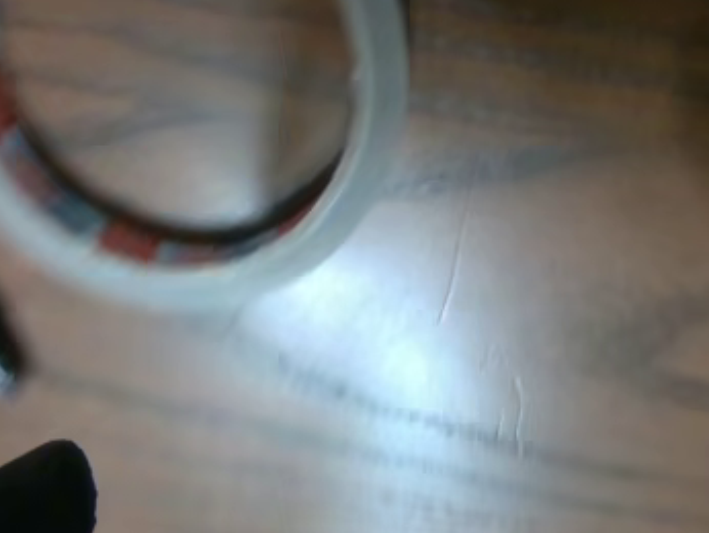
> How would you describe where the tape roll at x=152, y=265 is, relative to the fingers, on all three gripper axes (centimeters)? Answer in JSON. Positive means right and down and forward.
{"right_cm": -5.7, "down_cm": -0.6, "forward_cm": 6.2}
